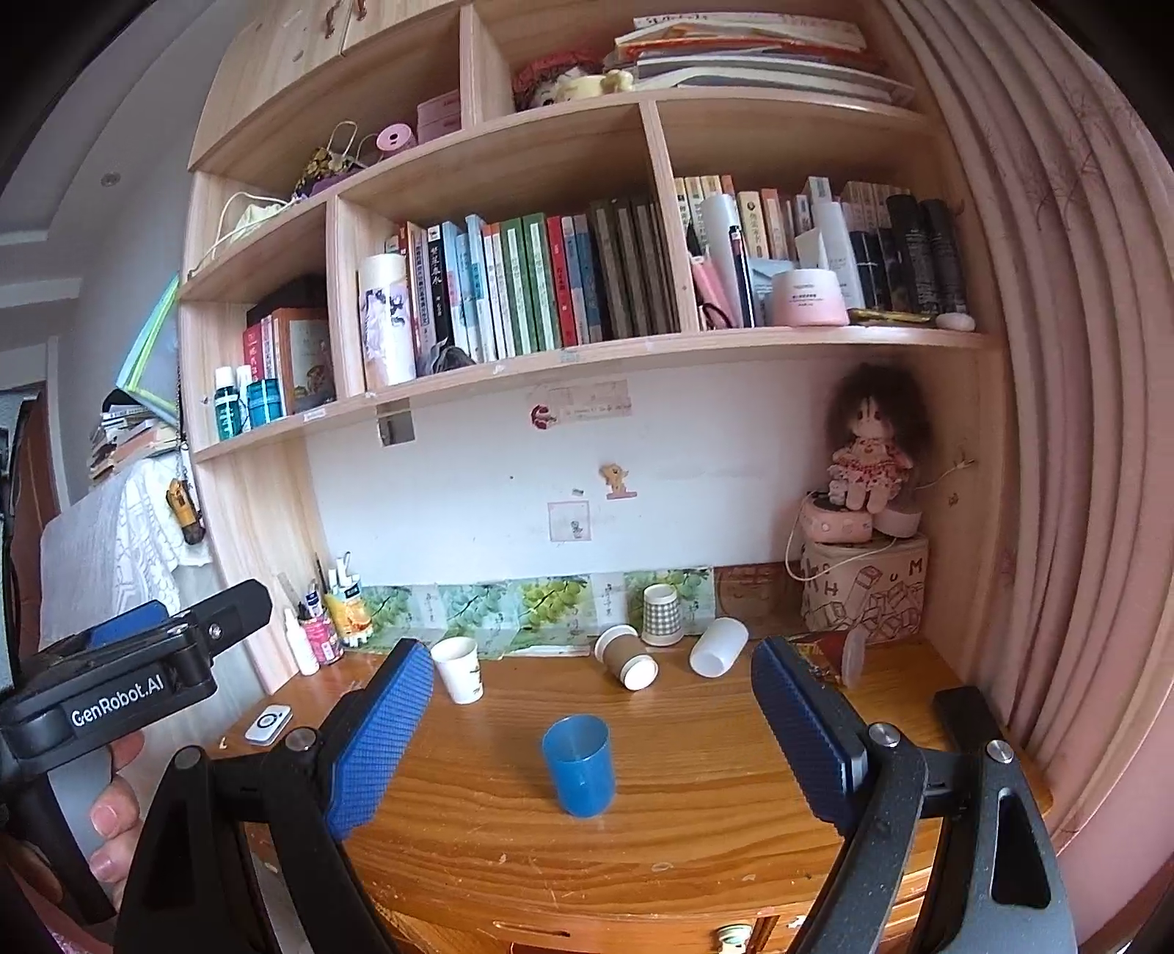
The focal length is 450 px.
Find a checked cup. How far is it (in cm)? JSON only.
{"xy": [662, 613], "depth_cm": 70.8}
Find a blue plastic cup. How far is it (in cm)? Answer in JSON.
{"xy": [578, 765], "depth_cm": 36.8}
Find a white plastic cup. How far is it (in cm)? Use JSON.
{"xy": [717, 646], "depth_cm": 60.5}
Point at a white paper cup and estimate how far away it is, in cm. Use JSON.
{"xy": [457, 670], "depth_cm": 60.0}
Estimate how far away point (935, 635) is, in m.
0.537
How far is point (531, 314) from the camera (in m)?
0.538
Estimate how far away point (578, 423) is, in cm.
72.5
